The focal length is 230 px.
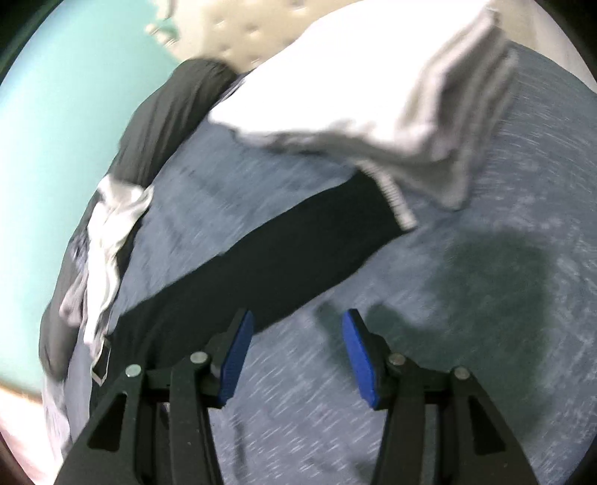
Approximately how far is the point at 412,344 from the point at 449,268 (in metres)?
0.05

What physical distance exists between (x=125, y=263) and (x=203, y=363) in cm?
60.8

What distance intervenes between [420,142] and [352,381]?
0.14 metres

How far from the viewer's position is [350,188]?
179mm

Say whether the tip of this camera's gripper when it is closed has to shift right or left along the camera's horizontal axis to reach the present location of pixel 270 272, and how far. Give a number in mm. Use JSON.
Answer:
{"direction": "left", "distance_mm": 25}

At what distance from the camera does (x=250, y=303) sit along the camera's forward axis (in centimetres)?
19.8

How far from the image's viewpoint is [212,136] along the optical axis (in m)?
0.48

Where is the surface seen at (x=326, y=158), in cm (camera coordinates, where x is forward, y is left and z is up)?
(22.0, -2.9, 10.0)

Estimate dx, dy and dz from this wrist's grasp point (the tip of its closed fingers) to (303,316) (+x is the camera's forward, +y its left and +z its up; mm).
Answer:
(36, -3, -8)

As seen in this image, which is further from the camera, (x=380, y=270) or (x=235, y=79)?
(x=235, y=79)

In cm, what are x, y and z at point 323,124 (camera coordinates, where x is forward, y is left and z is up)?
(11.4, -1.4, 7.4)

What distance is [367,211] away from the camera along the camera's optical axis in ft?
0.54

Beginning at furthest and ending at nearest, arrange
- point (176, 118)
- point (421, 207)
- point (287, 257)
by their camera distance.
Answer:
1. point (176, 118)
2. point (287, 257)
3. point (421, 207)

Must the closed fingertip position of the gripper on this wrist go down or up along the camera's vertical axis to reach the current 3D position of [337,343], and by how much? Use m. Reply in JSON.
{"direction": "down", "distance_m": 0.022}

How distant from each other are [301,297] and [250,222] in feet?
0.38

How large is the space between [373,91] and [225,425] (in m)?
0.27

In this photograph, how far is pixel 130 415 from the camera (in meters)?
0.04

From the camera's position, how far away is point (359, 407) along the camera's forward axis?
0.12m

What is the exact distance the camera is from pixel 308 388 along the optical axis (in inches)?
5.61

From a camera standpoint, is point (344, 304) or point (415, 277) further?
point (344, 304)

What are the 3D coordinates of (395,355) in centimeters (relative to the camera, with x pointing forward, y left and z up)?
(7.4, -3.6, -3.7)

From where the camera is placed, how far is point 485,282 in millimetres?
102

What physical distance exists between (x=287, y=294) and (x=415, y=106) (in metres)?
0.15

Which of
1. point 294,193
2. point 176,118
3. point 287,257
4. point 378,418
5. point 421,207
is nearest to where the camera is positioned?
point 378,418

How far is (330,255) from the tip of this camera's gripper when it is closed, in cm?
6.1

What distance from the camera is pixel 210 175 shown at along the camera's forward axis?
38.3cm

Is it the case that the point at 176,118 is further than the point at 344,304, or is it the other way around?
the point at 176,118
